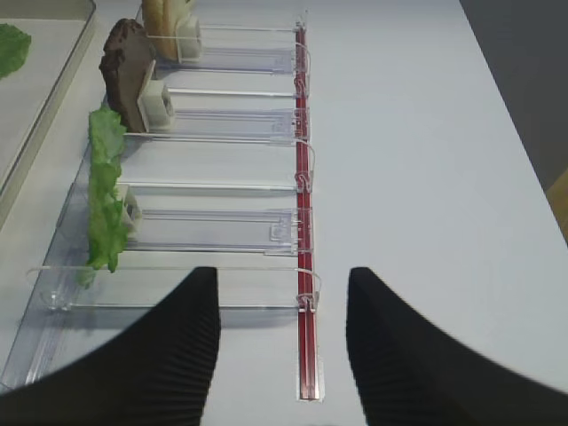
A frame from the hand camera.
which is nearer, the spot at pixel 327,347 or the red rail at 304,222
The spot at pixel 327,347.
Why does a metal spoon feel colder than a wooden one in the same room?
Metal conducts heat away from your hand faster than wood does.
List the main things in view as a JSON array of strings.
["black gripper fingers", "clear rack", "red strip", "green leaf in the rack", "green leaf at the top left", "brown patty-like piece", "tan bun-like piece", "white surface"]
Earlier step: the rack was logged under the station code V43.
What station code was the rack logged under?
V43
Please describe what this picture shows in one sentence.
A black two-fingered gripper is above a white surface with a clear rack that holds pieces of what look like burger ingredients along its left side.
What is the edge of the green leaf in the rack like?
Ruffled and uneven
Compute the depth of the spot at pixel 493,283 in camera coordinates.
0.313 metres.
